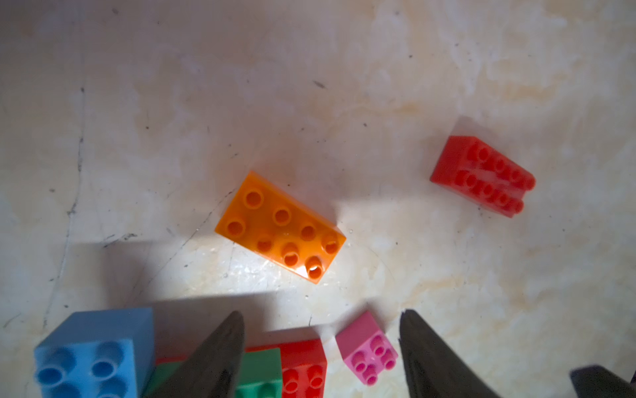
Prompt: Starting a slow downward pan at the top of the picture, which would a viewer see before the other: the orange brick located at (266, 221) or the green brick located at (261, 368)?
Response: the orange brick

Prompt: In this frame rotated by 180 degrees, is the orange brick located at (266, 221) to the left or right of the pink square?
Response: right

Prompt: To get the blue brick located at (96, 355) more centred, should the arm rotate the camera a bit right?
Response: no

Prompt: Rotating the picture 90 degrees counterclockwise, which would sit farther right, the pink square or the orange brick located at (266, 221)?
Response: the pink square

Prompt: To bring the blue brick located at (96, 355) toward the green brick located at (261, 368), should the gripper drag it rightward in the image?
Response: yes

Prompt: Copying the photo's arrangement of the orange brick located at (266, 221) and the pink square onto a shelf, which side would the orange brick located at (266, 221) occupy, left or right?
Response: left

